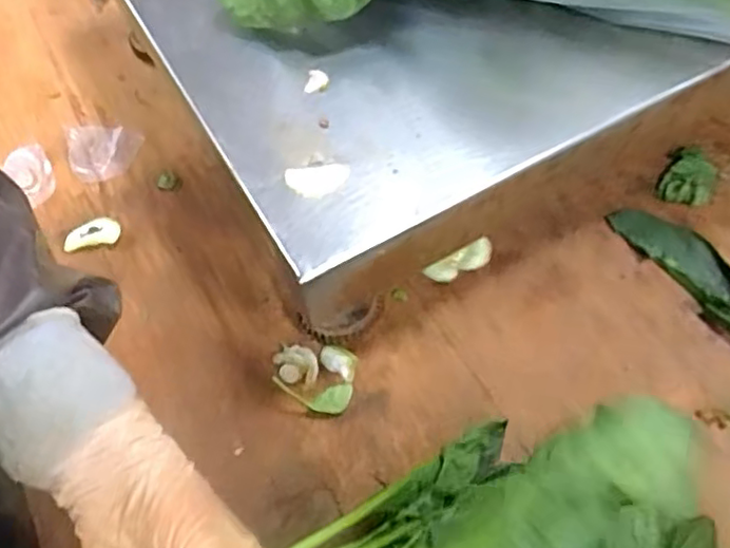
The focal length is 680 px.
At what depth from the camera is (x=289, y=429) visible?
1.365ft

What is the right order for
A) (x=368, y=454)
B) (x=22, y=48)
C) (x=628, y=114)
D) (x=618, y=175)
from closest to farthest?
(x=628, y=114)
(x=368, y=454)
(x=618, y=175)
(x=22, y=48)

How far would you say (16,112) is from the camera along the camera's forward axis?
1.844 feet

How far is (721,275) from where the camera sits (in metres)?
0.459

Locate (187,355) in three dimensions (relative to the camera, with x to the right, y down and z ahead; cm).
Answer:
(-11.8, 5.4, 44.8)

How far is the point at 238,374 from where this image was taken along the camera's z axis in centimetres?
43.8

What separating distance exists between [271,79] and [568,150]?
17.2 centimetres

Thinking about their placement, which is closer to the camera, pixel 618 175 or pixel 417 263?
pixel 417 263

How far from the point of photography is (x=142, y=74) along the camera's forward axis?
1.887 feet

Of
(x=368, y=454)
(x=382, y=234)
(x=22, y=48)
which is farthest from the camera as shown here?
(x=22, y=48)

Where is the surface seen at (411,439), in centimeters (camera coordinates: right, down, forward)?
(2.8, 10.0, 41.0)

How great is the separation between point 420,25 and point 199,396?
26.6 centimetres

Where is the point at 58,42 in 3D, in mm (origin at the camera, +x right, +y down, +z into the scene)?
(-278, -210, 607)

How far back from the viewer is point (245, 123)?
0.375 meters

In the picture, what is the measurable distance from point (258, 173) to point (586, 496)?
0.219 m

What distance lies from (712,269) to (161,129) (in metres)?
0.425

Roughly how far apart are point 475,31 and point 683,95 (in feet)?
0.407

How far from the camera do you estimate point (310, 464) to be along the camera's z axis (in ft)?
1.334

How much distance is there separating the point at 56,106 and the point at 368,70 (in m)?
0.308

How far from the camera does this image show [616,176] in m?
0.507

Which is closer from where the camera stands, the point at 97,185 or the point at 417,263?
the point at 417,263

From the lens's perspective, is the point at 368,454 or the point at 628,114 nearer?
the point at 628,114

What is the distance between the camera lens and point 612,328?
1.467 feet
